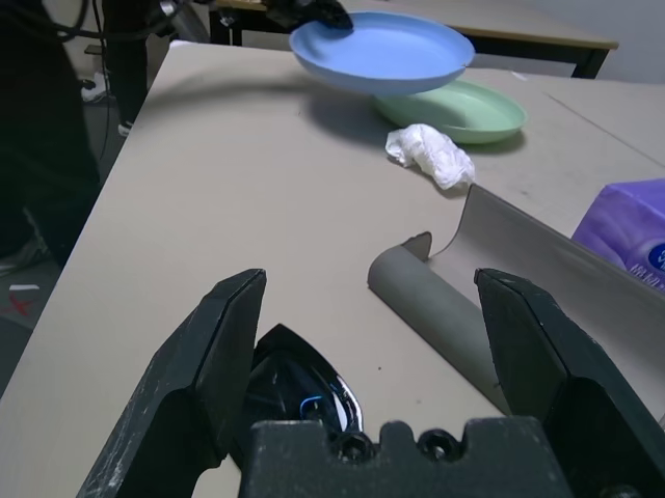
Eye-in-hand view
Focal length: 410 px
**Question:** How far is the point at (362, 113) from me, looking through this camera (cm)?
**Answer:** 48 centimetres.

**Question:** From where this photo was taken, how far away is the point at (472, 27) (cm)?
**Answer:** 112 centimetres.

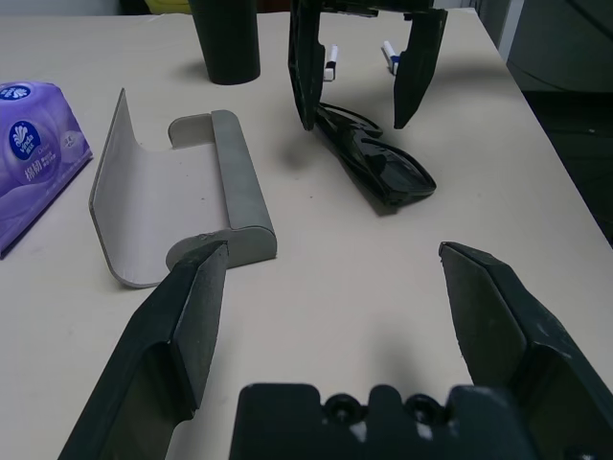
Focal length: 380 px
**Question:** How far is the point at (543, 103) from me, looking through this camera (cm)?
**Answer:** 204 centimetres.

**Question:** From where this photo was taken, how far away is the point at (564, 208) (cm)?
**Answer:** 22 centimetres.

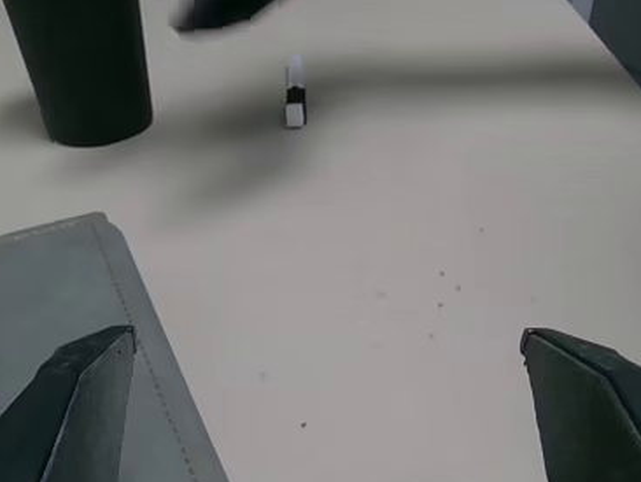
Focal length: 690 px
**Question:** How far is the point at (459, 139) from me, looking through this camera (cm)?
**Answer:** 36 centimetres.

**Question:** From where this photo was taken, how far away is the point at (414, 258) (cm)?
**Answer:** 27 centimetres.

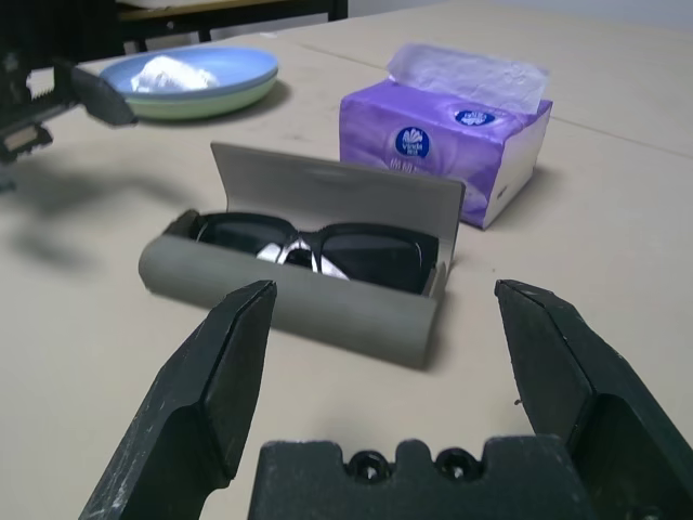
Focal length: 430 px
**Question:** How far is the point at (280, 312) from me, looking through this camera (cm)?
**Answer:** 21 centimetres.

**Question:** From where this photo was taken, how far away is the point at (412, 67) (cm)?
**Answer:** 30 centimetres.

